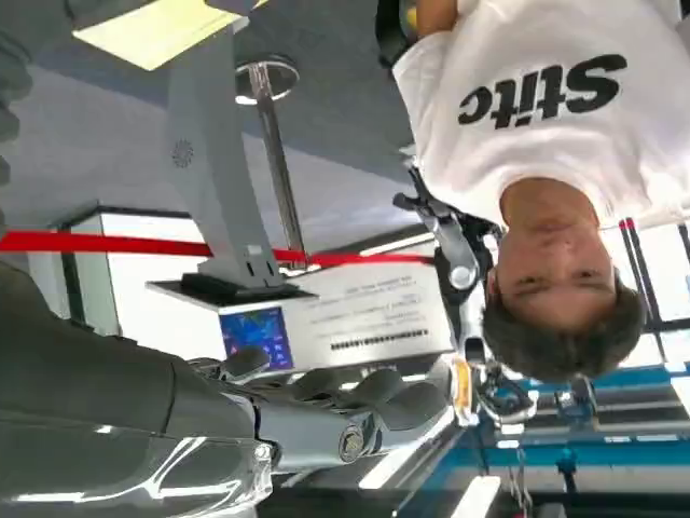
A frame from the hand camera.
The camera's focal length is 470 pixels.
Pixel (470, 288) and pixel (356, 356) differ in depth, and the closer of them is pixel (470, 288).
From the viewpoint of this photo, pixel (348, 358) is 26 ft away.
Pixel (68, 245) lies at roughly 4 ft from the camera.
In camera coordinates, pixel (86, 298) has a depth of 11 ft.
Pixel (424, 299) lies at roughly 24 ft from the camera.
